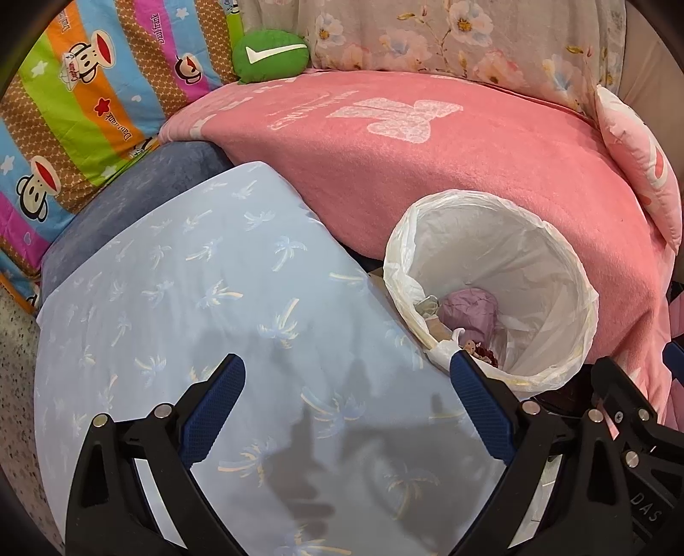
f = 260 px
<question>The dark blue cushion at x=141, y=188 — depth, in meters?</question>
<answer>I'd estimate 0.53 meters.</answer>
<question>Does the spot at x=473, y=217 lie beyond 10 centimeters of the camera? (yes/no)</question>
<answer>yes</answer>
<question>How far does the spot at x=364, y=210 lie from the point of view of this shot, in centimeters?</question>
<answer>About 45 centimeters.</answer>
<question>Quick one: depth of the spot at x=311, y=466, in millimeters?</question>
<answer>The camera is 162 millimeters from the spot at x=311, y=466.</answer>
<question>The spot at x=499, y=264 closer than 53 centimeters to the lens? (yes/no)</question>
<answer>yes</answer>
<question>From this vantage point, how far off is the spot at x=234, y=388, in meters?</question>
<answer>Its depth is about 0.10 meters.</answer>
